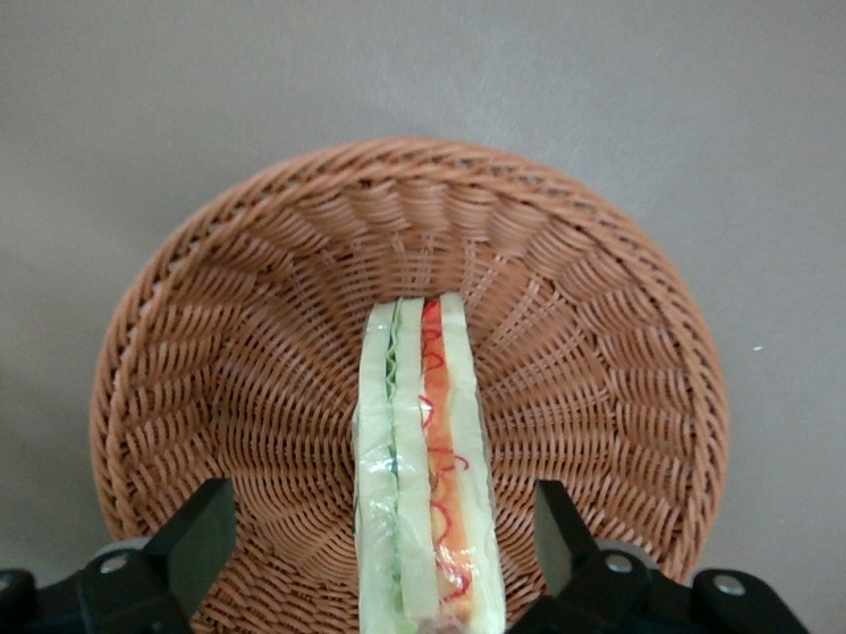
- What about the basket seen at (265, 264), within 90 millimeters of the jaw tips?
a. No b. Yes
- a
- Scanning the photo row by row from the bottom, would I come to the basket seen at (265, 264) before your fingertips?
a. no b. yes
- a
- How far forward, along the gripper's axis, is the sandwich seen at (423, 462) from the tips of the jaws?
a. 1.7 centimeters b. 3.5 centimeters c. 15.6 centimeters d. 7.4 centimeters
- b
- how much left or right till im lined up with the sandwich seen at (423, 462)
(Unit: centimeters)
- 1.1 centimeters to the right
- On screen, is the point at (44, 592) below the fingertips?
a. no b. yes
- b
